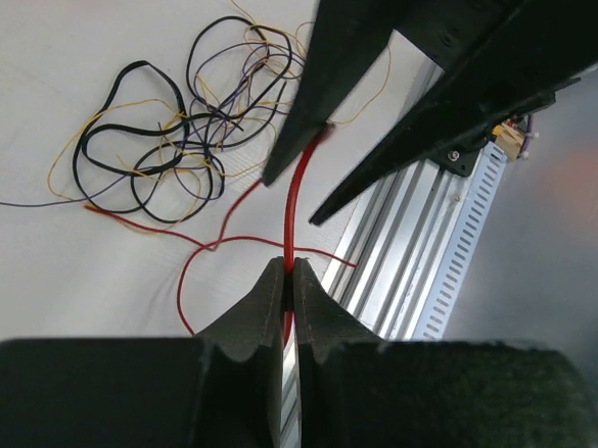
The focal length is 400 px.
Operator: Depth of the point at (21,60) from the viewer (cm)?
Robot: 39.1 centimeters
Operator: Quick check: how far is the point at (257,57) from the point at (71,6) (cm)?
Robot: 20.0 centimeters
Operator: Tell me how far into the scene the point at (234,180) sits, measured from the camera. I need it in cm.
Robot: 43.7 centimeters
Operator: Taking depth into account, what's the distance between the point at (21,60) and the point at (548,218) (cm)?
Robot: 66.2 centimeters
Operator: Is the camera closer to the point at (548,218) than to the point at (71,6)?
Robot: No
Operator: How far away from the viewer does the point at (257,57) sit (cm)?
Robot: 46.4 centimeters
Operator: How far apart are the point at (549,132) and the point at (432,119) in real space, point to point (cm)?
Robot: 57.0 centimeters
